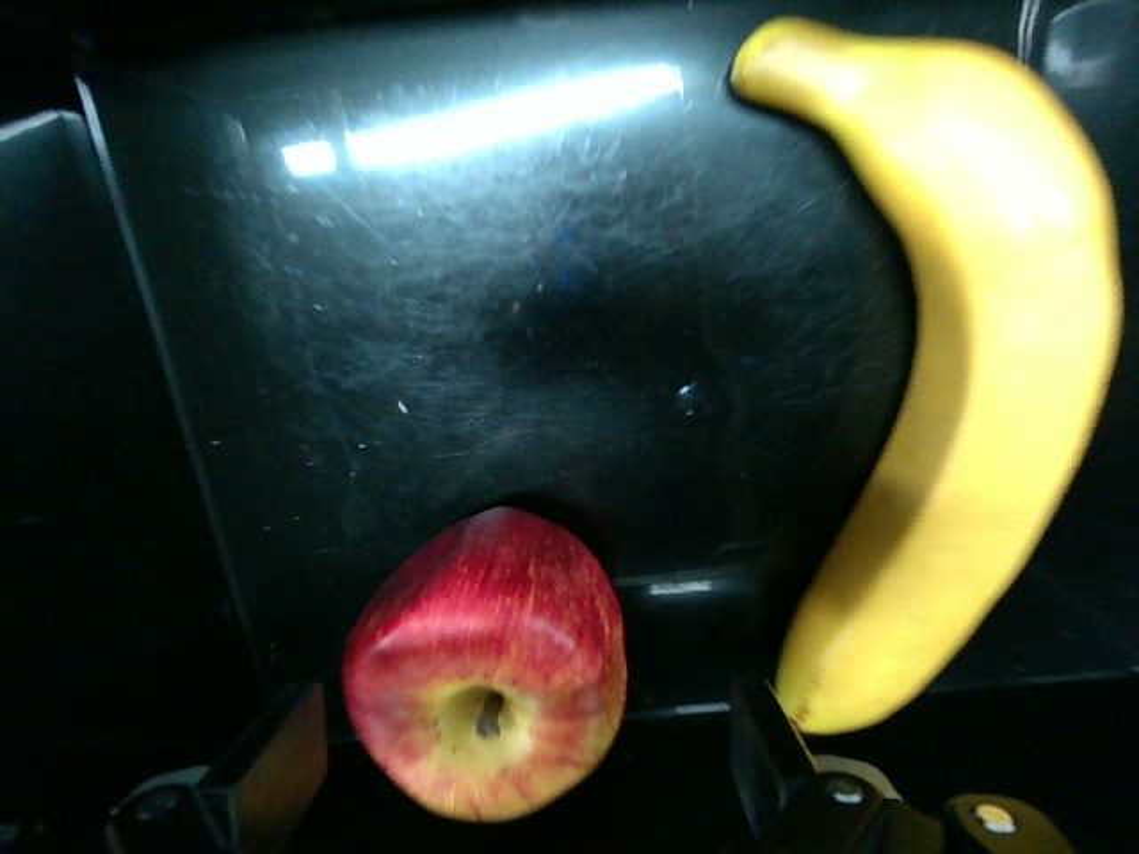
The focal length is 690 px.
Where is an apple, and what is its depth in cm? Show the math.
Pixel: (484, 657)
Endpoints: (382, 767), (603, 574)
Span in the image = √((603 − 382)² + (767 − 574)²) = 293 px
Physical span ≈ 7.0 cm
Distance from the camera = focal length × physical span / span in the image = 690 × 7.0 / 293 = 16.5 cm
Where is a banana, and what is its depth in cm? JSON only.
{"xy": [974, 161], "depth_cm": 14.8}
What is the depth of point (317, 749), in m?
0.146
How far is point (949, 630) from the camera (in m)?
0.179
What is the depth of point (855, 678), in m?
0.188
